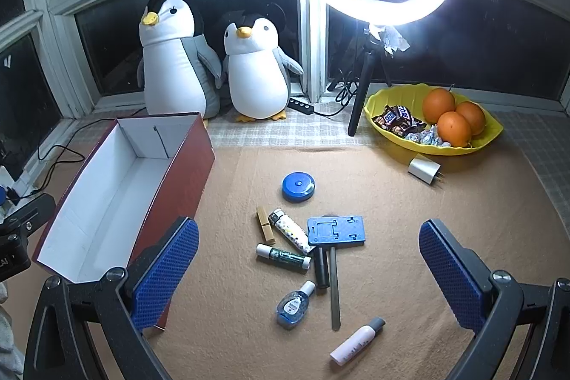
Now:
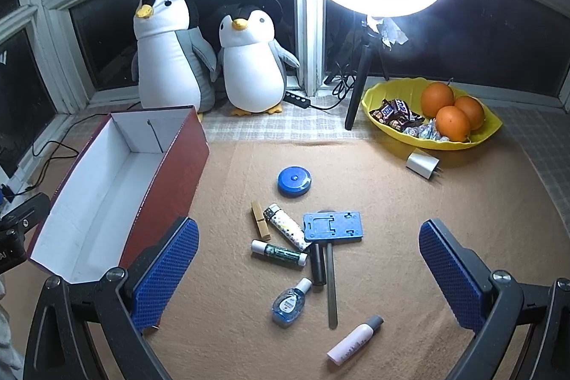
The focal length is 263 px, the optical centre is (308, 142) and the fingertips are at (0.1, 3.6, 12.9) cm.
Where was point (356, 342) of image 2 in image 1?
[358, 343]
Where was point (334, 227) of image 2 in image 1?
[337, 231]
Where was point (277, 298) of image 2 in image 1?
[281, 300]
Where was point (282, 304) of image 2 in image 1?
[286, 306]
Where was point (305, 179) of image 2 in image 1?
[309, 184]
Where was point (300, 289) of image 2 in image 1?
[303, 291]
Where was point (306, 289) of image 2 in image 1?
[310, 291]
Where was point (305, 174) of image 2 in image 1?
[309, 179]
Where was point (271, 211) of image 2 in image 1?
[276, 215]
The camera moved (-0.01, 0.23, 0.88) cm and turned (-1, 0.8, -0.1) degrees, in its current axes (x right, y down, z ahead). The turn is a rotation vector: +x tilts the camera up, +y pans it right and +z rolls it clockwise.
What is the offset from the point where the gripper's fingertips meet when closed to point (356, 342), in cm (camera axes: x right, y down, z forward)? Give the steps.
Same point in image 1: (358, 343)
Lens distortion: too large to triangulate
Depth by eye ≈ 21.2 cm
Right of the camera ≈ 5.0 cm
Down from the camera ≈ 20.7 cm
Offset = (right, down, depth) − fingertips = (5.0, 20.7, 21.2) − (0.1, 3.6, 12.9) = (4.9, 17.1, 8.3) cm
Between the fingers? no
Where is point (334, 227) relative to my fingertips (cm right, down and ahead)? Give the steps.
Same point in image 1: (337, 231)
Lens distortion: small
With the camera's turn undone = (337, 231) rotated by (1, -0.8, 0.1) degrees = (333, 226)
Disparity in x = 333 − 334 = -1 px, too small to triangulate
Depth by eye ≈ 32.5 cm
Right of the camera ≈ 3.4 cm
Down from the camera ≈ 10.8 cm
Offset = (right, down, depth) − fingertips = (3.4, 10.8, 32.5) − (0.1, 3.6, 12.9) = (3.3, 7.2, 19.6) cm
Between the fingers? no
